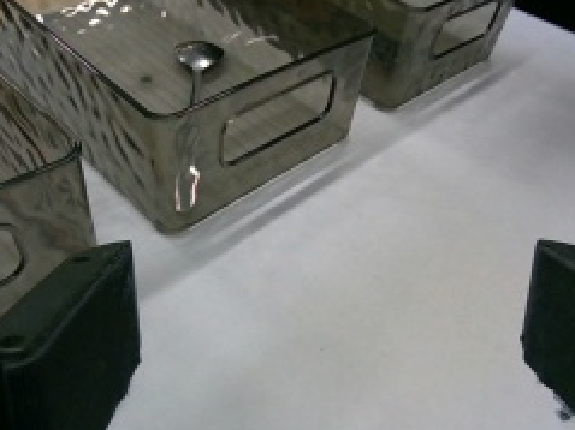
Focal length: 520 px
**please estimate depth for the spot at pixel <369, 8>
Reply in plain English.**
From the lens, the spot at pixel <369, 8> is about 35.1 cm away.

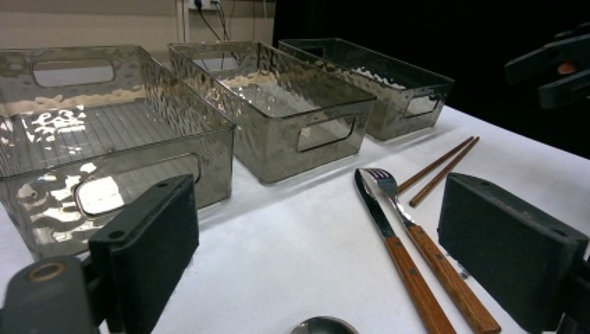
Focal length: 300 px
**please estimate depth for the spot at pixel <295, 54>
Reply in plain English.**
From the lens, the spot at pixel <295, 54> is about 50.3 cm away.

